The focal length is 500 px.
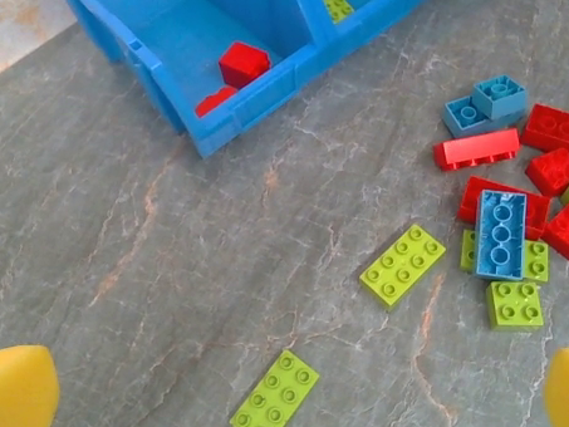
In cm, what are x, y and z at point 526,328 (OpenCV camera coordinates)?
(17.3, 8.2, 35.3)

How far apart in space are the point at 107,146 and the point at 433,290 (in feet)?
1.10

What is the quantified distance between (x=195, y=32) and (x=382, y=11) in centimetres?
21.2

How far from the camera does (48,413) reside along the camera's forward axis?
0.10 metres

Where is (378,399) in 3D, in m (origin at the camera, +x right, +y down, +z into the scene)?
(0.067, 0.131, 0.353)

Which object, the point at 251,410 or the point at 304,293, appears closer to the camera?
the point at 251,410

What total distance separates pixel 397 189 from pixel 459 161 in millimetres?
56

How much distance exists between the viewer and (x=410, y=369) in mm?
360

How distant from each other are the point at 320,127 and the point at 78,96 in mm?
267

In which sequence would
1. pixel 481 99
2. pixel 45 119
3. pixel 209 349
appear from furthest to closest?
pixel 45 119 > pixel 481 99 > pixel 209 349

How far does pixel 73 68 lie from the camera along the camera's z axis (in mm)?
550

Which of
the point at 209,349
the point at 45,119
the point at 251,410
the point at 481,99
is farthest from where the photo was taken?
the point at 45,119

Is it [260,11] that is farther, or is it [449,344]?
[260,11]

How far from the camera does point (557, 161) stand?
15.80 inches

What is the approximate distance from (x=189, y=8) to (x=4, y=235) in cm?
32.0

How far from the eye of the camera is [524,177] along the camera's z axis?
419 mm

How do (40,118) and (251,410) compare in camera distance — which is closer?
(251,410)

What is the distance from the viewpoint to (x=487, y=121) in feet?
1.39

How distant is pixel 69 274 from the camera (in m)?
0.43

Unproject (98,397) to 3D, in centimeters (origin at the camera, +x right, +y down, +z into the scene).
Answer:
(-13.9, 13.7, 37.8)

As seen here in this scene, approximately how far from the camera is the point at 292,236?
1.379 ft

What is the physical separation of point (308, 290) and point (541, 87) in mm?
299

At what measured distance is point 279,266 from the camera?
0.41m
